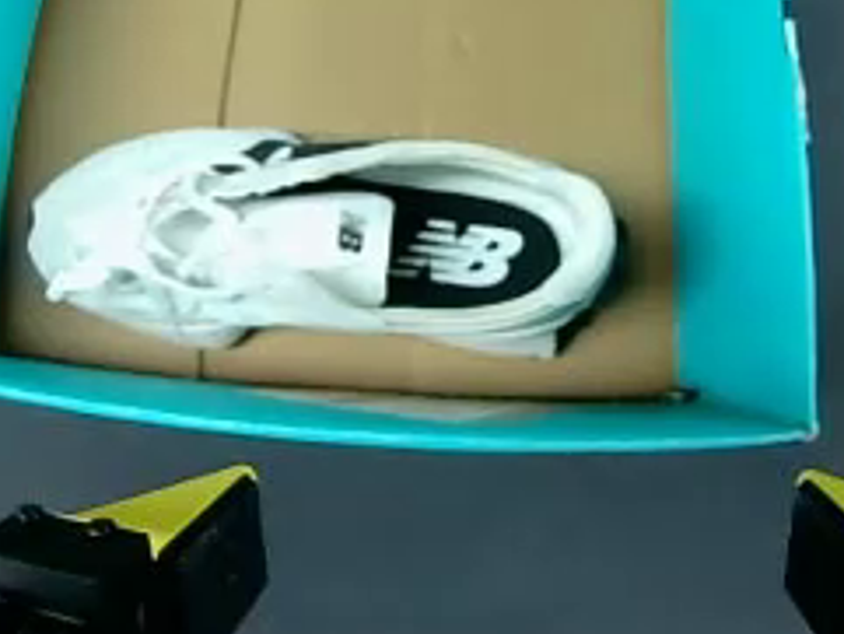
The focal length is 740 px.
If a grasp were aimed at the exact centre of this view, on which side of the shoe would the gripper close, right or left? Right
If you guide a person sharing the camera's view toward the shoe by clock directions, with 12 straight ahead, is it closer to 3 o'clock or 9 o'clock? 9 o'clock
